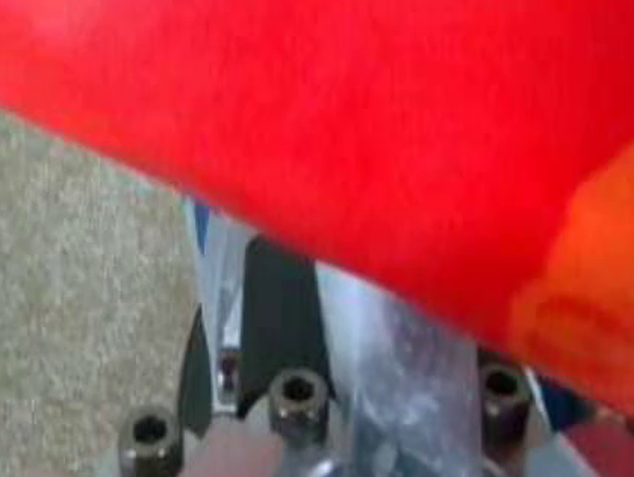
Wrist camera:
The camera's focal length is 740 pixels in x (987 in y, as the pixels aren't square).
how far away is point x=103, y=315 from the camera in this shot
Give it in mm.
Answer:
444mm.
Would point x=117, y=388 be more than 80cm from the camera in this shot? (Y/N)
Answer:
N.
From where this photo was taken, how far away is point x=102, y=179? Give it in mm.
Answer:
466mm.
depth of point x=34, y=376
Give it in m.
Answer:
0.426m.
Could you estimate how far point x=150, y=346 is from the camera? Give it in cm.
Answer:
44.7cm.
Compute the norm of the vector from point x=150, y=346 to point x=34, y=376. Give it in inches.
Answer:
2.7in.
